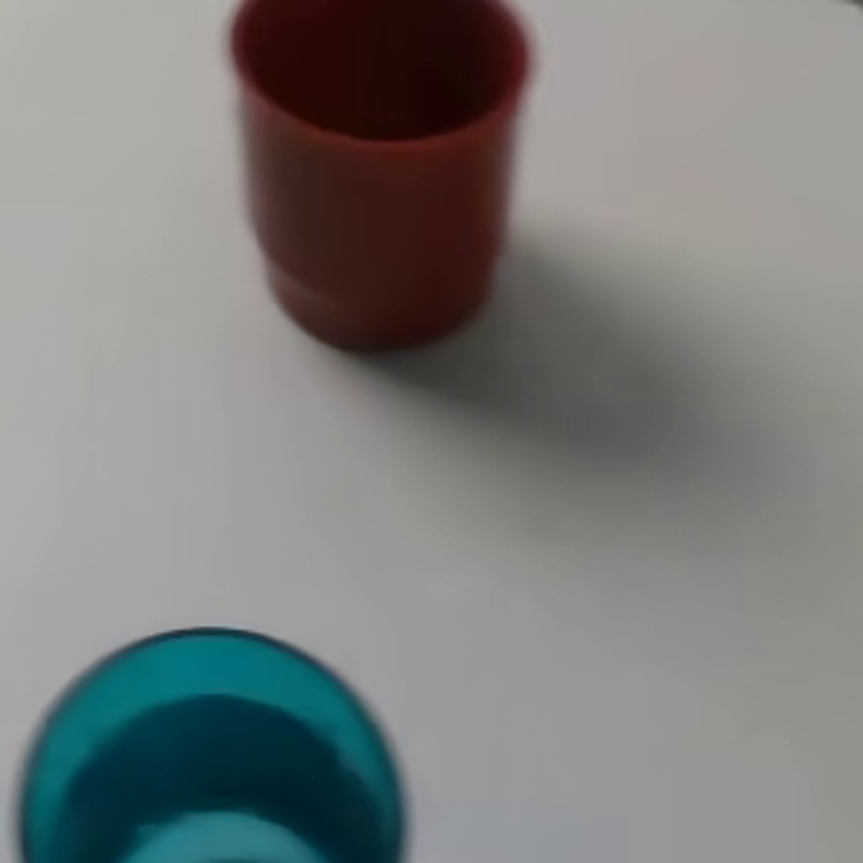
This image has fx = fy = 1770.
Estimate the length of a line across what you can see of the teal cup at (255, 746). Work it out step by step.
True size ≈ 6.5 cm
Endpoints: (33, 746), (389, 746)
Size in pixels = 389 - 33 = 356 px
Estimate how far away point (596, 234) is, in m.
0.54
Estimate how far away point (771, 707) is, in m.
0.43
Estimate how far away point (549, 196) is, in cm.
55.1
